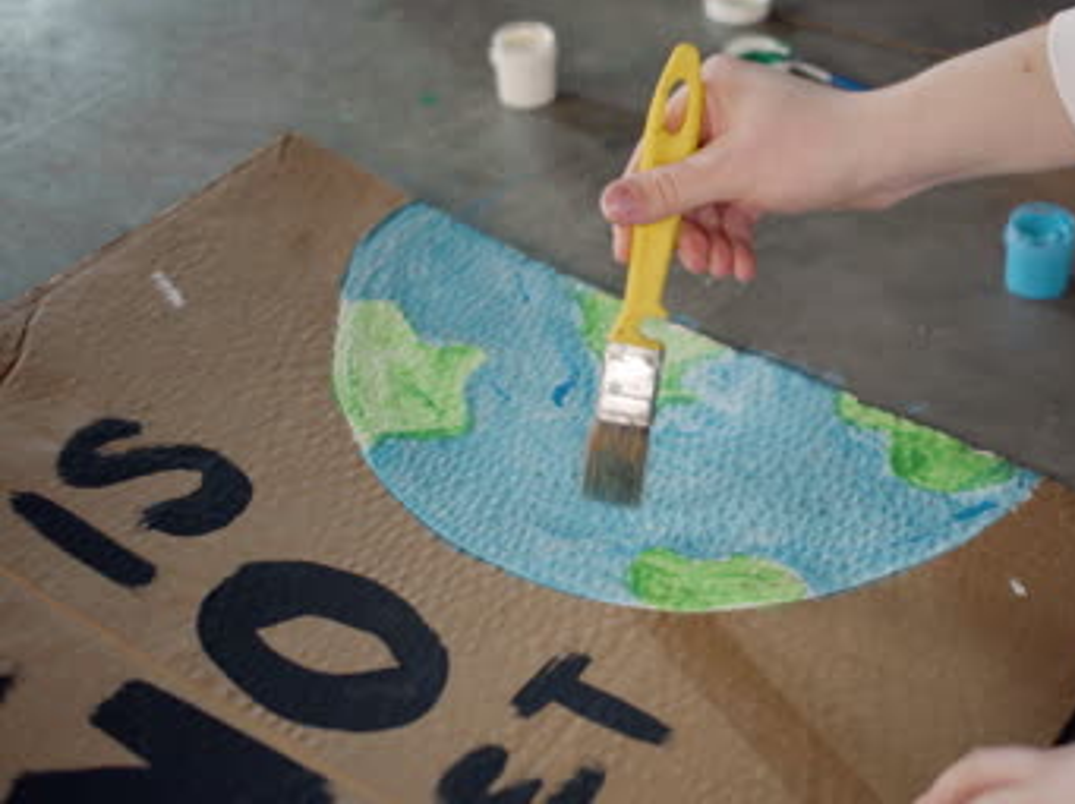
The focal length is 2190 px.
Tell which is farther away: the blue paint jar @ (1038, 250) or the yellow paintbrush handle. the blue paint jar
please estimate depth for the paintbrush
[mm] about 775 millimetres
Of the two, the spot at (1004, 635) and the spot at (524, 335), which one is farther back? the spot at (524, 335)
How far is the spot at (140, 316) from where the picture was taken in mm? about 917 millimetres
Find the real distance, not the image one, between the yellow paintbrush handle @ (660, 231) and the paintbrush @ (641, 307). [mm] about 28 millimetres
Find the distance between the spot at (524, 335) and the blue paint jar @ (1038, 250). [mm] about 225 millimetres
